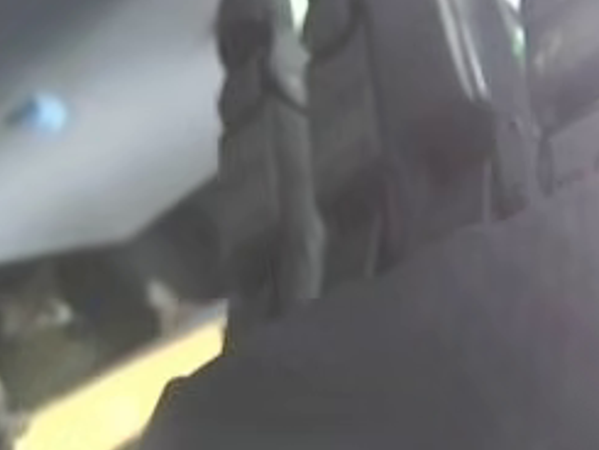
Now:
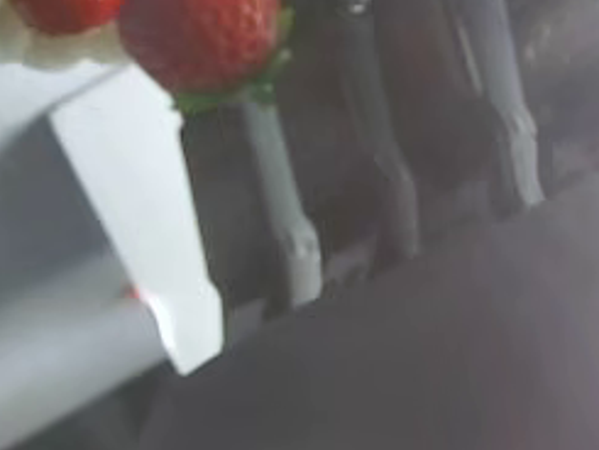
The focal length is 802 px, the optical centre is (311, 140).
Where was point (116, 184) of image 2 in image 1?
out of view
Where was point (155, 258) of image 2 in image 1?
out of view
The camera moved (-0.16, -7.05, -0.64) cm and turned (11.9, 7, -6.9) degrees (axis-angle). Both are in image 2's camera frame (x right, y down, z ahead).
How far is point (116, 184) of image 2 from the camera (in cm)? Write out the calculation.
Same point in image 1: out of view, so can't triangulate
Estimated depth ≈ 22.7 cm
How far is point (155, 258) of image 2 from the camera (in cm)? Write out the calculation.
Same point in image 1: out of view, so can't triangulate
Estimated depth ≈ 22.0 cm
